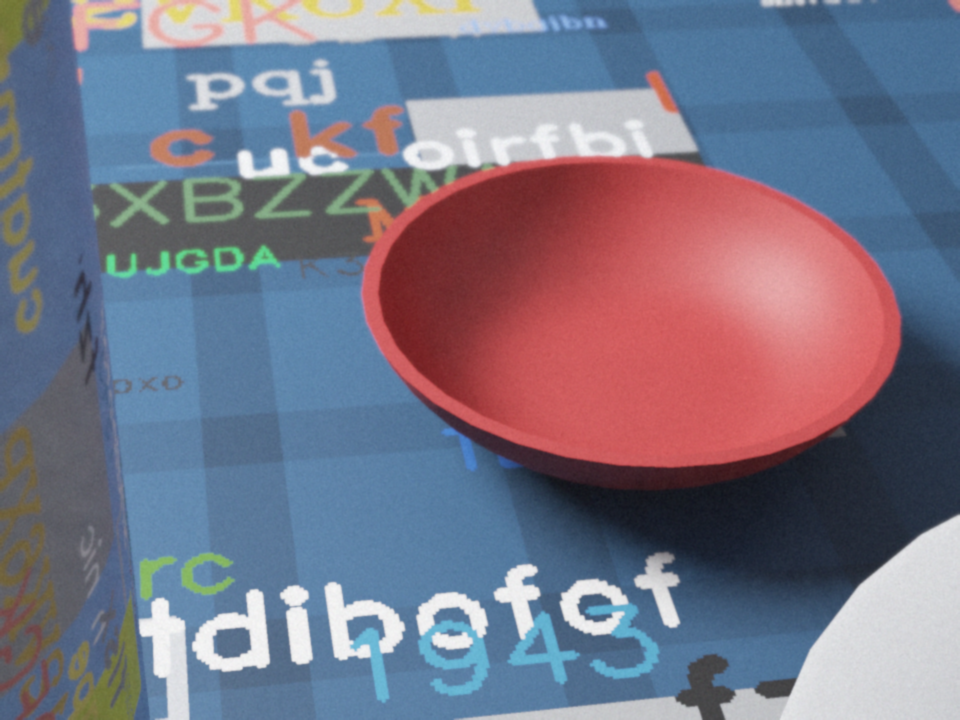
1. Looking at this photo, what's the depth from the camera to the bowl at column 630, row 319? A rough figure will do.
Approximately 363 mm.
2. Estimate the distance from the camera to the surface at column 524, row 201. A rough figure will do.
Approximately 372 mm.
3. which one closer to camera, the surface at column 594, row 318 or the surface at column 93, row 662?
The surface at column 93, row 662.
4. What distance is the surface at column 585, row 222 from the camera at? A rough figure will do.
Approximately 375 mm.
